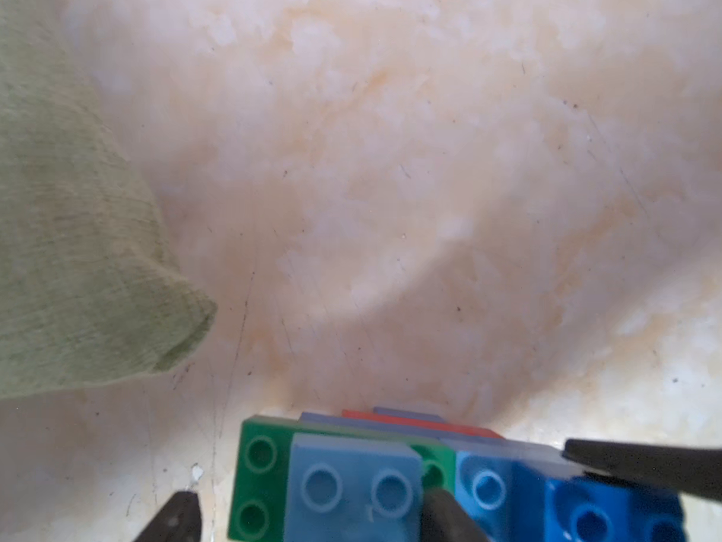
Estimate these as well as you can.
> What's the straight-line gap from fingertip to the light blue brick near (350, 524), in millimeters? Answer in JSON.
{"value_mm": 11}
